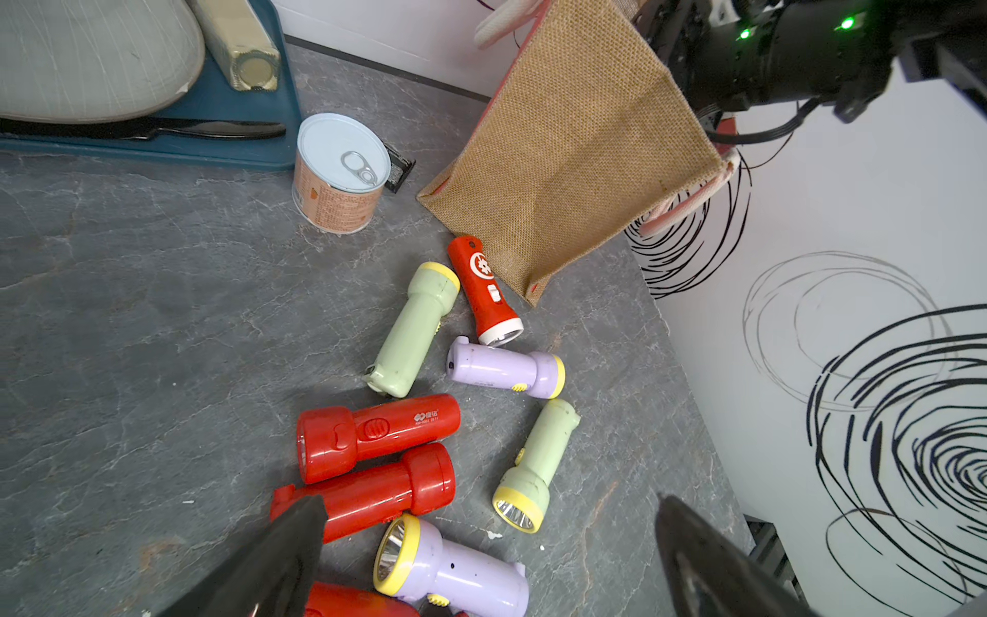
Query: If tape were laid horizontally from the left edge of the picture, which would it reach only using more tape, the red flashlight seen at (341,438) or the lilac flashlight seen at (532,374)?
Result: The lilac flashlight
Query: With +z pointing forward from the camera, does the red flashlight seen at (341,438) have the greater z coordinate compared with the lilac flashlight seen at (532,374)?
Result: No
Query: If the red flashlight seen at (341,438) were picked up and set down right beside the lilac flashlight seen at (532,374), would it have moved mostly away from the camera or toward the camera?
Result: Away from the camera
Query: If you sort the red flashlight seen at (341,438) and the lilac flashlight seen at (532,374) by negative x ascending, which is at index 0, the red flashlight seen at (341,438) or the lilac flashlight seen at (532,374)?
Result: The lilac flashlight
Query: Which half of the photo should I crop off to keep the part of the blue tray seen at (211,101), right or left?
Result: Right
